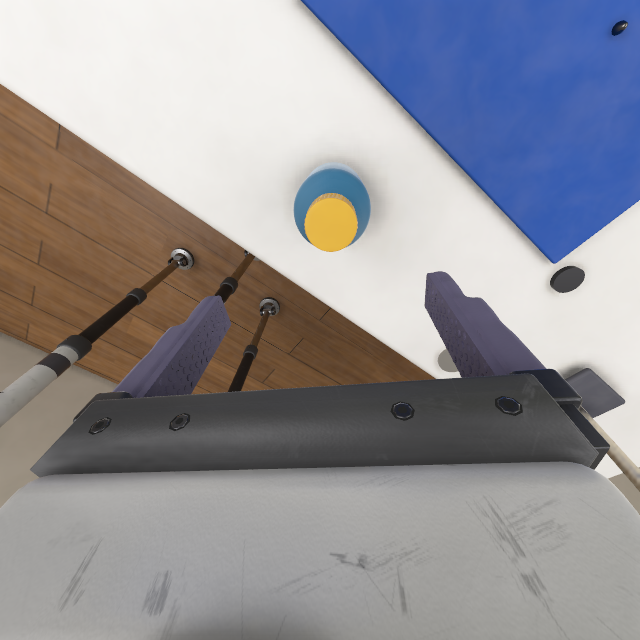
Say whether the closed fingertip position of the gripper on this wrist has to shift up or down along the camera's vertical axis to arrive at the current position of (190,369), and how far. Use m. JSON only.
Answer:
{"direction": "down", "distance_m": 0.032}

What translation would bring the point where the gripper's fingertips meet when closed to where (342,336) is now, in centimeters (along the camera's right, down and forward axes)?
(11.4, 9.5, 125.1)

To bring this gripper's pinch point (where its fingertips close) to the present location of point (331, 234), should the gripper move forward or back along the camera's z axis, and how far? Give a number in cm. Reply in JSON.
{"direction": "forward", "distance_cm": 8.9}

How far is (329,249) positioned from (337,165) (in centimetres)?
11.3

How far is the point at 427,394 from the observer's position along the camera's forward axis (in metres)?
0.060

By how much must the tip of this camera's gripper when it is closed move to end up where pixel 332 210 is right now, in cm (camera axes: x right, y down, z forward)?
(1.0, -8.1, 7.8)

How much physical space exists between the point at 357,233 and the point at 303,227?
0.055 m

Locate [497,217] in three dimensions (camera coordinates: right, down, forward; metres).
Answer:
(0.236, -0.136, 0.367)

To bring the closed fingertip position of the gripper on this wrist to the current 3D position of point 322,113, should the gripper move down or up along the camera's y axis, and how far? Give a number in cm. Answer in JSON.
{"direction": "up", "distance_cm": 22.6}

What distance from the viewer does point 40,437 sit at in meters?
1.323

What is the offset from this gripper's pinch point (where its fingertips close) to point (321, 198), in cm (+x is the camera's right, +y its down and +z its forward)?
(0.0, -9.1, 7.8)

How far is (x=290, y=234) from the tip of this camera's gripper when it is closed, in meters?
0.269

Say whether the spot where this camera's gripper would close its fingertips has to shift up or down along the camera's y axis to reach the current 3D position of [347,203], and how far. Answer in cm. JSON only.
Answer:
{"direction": "up", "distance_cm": 8.7}

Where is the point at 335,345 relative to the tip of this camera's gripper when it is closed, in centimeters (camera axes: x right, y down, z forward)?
(8.0, 14.4, 128.5)

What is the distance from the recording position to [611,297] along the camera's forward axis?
1.380 feet

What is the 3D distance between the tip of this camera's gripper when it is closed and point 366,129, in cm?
27.7

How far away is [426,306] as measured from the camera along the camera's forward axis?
0.473 feet

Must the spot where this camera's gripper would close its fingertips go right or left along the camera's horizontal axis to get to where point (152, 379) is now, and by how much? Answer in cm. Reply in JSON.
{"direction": "left", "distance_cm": 6.1}

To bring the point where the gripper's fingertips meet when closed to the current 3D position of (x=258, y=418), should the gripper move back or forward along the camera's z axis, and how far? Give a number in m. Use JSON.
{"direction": "back", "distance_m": 0.091}

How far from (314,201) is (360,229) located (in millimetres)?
60
